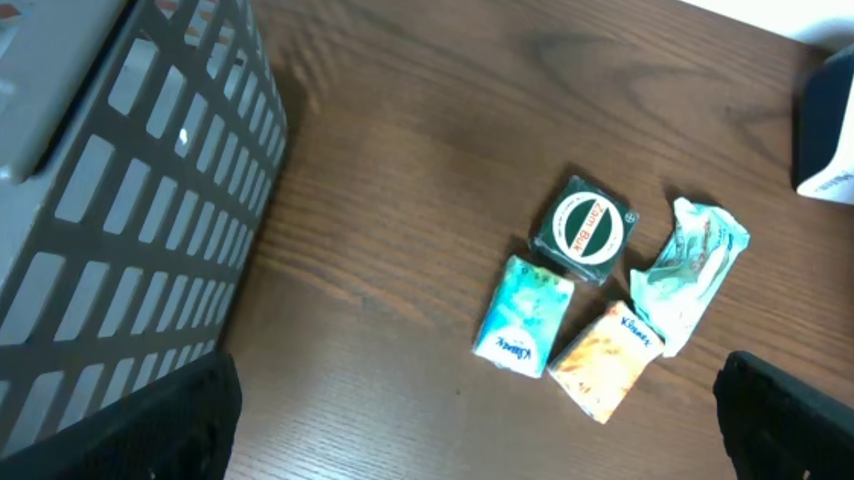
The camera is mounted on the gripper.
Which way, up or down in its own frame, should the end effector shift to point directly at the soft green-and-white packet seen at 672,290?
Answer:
Down.
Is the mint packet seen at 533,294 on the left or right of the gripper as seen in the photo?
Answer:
Right.
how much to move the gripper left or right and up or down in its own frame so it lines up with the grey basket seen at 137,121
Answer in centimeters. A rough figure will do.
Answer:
11 cm left, 3 cm up.
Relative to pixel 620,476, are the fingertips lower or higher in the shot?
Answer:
Higher.
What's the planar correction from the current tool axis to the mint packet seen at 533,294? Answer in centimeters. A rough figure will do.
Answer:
4 cm right, 14 cm down.
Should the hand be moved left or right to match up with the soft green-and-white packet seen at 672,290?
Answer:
Right.
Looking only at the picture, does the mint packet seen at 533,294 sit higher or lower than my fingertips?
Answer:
Higher.
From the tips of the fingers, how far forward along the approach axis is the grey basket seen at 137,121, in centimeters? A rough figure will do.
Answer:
9 cm.
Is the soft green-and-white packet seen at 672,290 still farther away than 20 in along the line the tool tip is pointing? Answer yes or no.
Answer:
No.
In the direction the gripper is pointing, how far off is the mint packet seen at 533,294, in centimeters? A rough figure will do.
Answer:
22 cm.
